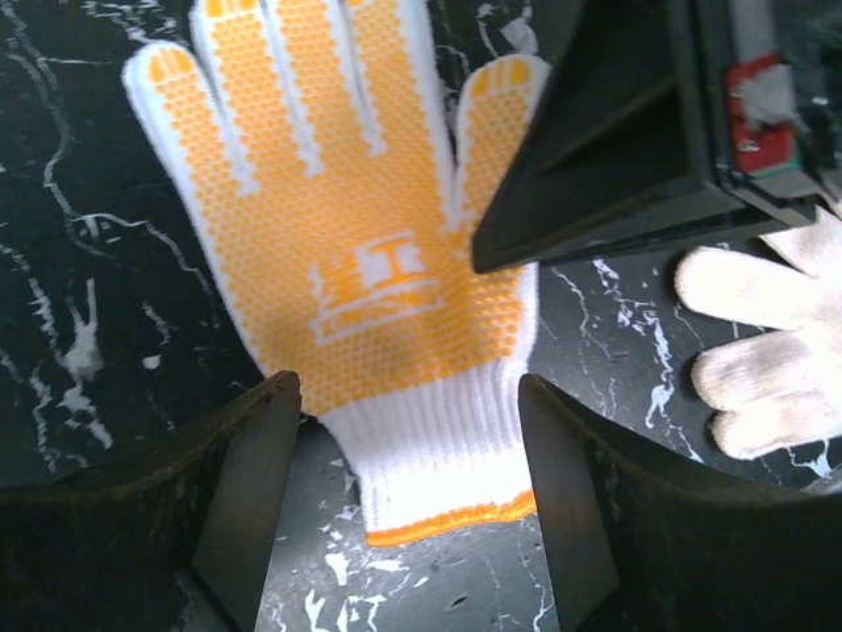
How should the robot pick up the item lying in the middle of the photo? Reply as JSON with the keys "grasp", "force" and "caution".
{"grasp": "pinch a fold of the fabric", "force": "gentle but firm", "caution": "it is soft and will sag when lifted, so avoid scraping the jaws on the surface"}

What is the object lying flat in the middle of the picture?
It is a knitted work glove with a dotted grip coating.

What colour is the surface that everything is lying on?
The surface is black with white vein-like markings.

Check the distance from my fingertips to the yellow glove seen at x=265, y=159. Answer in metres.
0.106

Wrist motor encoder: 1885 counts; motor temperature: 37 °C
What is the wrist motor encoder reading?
1885 counts

